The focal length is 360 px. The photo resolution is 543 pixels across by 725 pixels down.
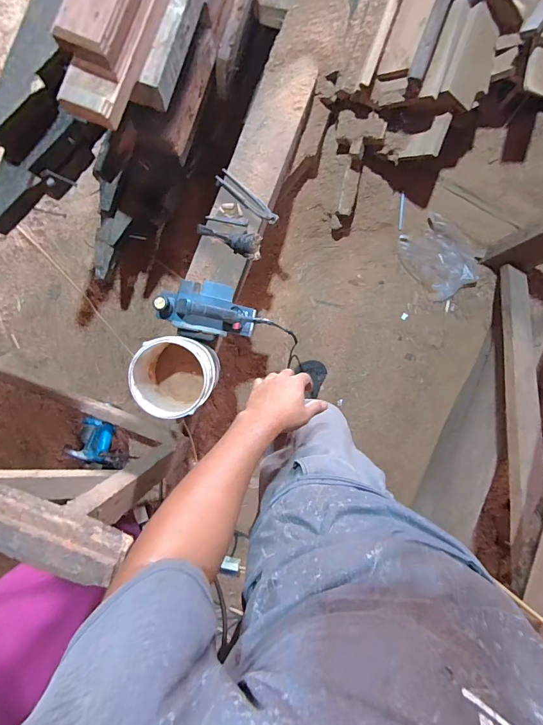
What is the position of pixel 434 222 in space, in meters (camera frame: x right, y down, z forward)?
(0.549, -0.475, 1.198)

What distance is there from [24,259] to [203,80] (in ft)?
3.03

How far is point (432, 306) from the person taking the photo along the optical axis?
4.173 feet

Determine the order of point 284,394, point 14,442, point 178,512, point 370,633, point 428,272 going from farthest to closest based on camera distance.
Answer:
point 14,442
point 428,272
point 284,394
point 178,512
point 370,633

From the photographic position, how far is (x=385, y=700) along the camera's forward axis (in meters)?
0.18

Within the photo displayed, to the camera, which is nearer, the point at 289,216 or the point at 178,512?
the point at 178,512

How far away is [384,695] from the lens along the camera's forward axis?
18.1cm

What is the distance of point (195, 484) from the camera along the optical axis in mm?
434

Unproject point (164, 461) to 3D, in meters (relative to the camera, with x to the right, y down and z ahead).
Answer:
(-0.305, 0.280, 1.035)

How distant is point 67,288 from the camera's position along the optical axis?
1.33 metres

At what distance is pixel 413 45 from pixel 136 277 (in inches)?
41.91

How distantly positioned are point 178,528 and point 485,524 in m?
1.09

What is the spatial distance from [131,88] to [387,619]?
0.87m

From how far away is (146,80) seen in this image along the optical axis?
669mm

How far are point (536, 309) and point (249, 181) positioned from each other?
854 millimetres

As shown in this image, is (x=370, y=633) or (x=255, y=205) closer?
(x=370, y=633)

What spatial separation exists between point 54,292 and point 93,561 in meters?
1.08

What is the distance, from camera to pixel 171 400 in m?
0.96

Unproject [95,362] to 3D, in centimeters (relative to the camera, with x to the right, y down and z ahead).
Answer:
(-66.7, -0.1, 135.9)

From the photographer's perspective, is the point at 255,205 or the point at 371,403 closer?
the point at 255,205

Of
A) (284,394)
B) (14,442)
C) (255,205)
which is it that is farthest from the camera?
(14,442)

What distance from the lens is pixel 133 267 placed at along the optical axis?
1.30 m

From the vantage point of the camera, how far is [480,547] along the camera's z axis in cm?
109.6
